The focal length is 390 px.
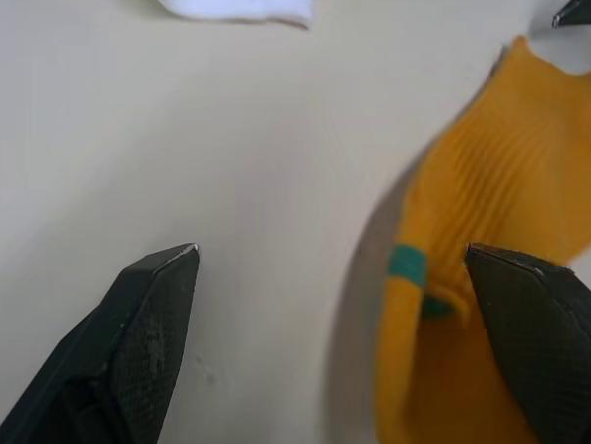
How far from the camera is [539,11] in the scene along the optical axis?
0.22 m

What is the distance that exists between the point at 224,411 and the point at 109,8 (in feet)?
0.47

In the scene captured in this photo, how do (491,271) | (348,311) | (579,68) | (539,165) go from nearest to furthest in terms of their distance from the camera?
(491,271)
(348,311)
(539,165)
(579,68)

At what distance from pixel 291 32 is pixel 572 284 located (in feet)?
0.46

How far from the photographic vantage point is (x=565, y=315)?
0.06m

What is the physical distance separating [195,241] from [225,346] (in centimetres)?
3.0

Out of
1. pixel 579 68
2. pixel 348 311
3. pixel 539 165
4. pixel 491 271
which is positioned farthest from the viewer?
pixel 579 68

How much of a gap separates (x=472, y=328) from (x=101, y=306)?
8.1 centimetres

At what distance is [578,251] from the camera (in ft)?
0.43

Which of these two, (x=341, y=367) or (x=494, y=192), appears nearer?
(x=341, y=367)

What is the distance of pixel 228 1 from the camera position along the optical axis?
154mm

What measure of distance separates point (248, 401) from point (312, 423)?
0.02 m

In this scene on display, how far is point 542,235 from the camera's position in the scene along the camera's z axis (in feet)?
0.39

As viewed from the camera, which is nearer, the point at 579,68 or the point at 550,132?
the point at 550,132

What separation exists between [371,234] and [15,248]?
0.315 ft

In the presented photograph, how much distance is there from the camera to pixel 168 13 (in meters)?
0.15

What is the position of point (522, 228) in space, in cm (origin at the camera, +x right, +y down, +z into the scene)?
(6.8, 0.2, 11.6)

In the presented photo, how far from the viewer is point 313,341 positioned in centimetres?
10.1

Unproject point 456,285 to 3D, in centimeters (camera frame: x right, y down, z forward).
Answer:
(4.1, 1.6, 10.0)

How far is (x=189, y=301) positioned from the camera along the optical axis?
93 mm

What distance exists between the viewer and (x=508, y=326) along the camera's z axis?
0.261 feet

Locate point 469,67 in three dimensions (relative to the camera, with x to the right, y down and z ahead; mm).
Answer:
(81, -72, 179)

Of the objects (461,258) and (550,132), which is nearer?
(461,258)
